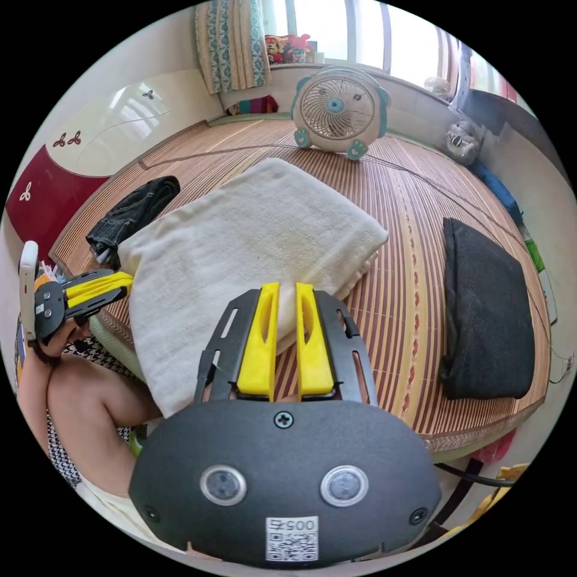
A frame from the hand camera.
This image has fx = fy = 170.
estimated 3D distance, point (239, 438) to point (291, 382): 17.6 cm
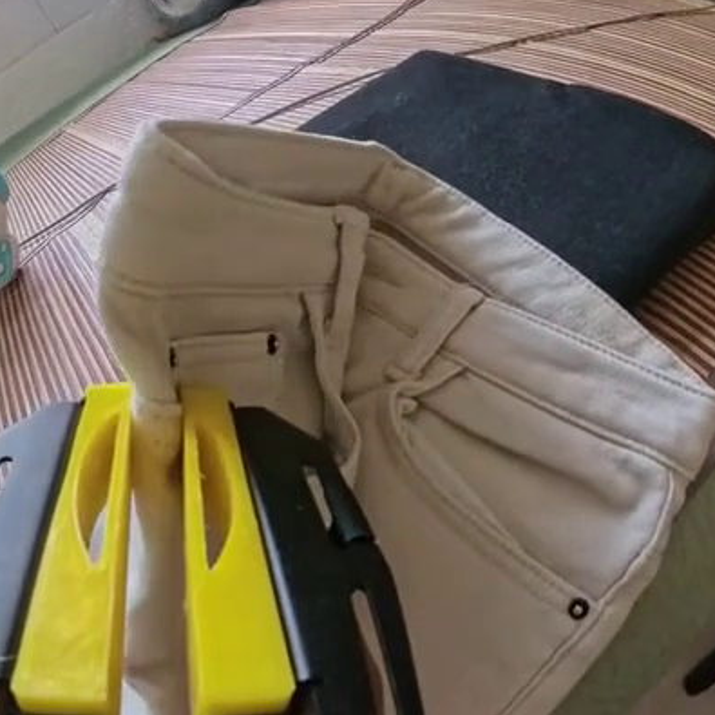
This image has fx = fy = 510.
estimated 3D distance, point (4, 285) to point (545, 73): 79.6 cm
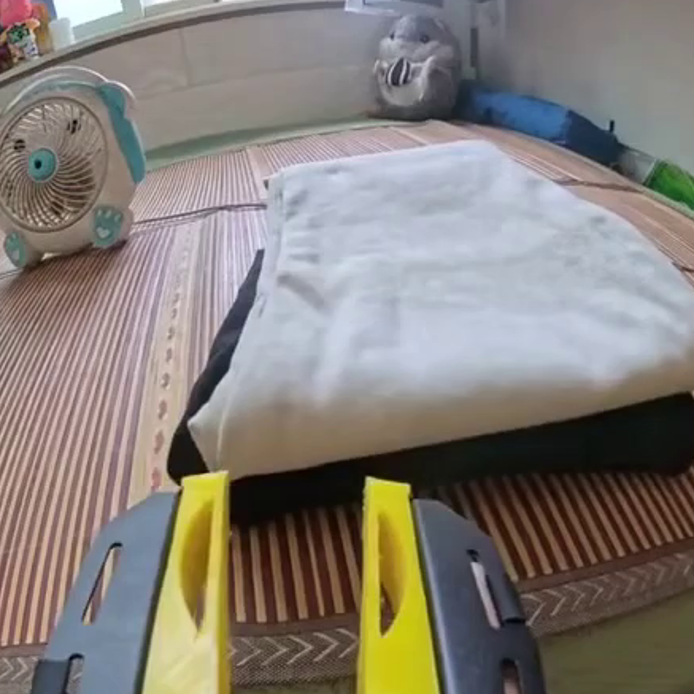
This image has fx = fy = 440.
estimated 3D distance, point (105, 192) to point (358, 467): 73.0 cm
